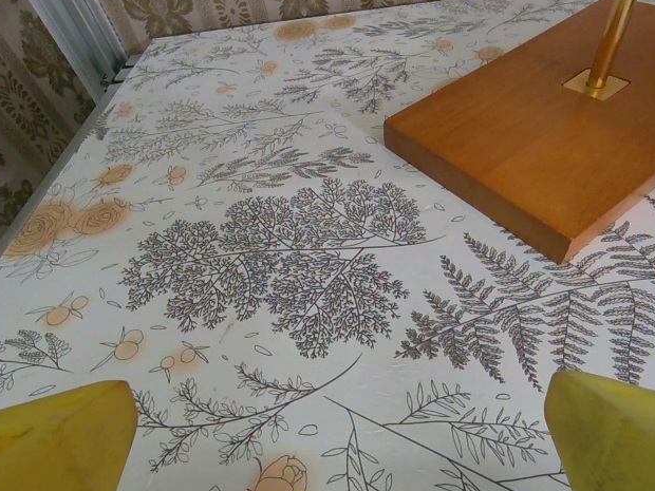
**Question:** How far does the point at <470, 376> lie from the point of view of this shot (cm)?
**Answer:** 15.5 cm

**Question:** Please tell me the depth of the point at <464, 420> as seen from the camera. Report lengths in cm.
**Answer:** 14.5 cm

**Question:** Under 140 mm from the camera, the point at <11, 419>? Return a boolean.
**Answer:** true

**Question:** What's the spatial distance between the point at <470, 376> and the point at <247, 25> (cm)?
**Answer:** 38.2 cm

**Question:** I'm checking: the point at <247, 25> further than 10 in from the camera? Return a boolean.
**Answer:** true

